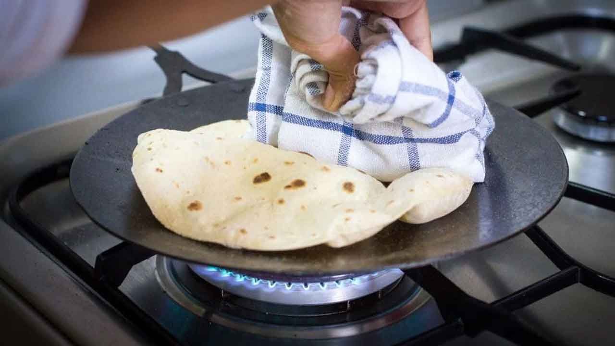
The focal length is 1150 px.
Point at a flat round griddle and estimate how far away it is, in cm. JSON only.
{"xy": [395, 245], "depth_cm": 56.3}
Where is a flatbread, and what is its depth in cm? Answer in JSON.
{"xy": [274, 191], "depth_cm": 59.4}
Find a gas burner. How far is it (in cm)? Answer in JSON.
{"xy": [299, 300], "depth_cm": 58.7}
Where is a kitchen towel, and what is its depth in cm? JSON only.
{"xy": [377, 107], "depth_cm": 56.6}
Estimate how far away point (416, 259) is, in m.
0.540
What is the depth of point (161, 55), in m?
0.776
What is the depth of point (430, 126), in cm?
59.4
